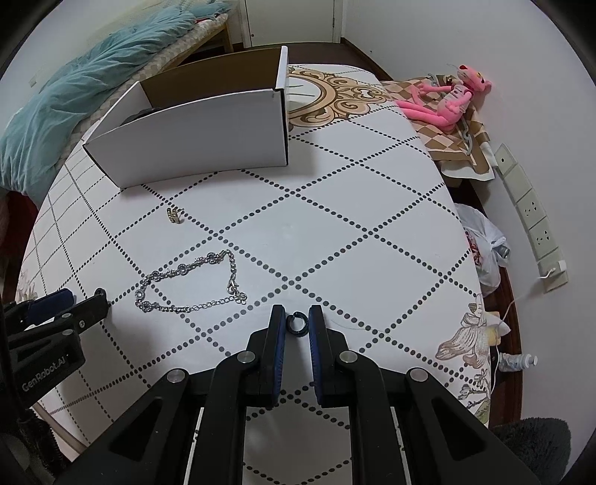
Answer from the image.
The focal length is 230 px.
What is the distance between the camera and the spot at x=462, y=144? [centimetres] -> 52.3 centimetres
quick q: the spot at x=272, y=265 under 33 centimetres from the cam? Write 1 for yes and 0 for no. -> 1
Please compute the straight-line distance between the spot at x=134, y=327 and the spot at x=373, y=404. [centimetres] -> 15.6 centimetres
